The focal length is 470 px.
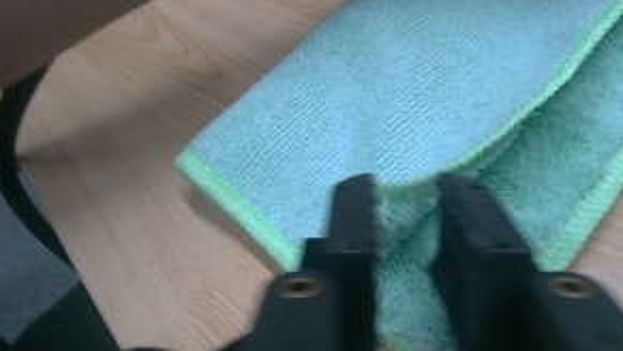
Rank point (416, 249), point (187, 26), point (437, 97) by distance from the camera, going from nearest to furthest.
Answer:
point (416, 249) < point (437, 97) < point (187, 26)

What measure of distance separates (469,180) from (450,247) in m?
0.018

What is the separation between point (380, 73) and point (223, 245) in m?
0.079

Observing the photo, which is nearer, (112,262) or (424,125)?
(424,125)

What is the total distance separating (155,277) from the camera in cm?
16.8

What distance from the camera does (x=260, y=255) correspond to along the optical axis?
0.155m

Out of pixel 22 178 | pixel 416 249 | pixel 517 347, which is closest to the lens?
pixel 517 347

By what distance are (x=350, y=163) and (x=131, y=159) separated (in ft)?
0.421

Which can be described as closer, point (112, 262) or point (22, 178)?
point (112, 262)

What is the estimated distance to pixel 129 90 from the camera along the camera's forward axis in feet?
0.864

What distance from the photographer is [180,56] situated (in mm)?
267

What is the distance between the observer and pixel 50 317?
1.032 ft

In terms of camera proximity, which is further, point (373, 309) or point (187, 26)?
point (187, 26)

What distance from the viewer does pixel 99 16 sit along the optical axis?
7.37 inches

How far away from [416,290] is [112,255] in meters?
0.126

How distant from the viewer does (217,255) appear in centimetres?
16.3

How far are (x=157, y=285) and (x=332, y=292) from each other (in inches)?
4.47

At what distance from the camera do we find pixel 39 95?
0.990 feet

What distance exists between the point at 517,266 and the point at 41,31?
18.3 centimetres

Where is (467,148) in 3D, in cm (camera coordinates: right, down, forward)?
(4.1, -0.7, 11.8)

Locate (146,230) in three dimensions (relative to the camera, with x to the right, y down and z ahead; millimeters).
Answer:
(-62, 21, 185)

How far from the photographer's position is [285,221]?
127mm

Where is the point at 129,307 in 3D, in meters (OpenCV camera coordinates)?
(-0.060, 0.044, 0.164)
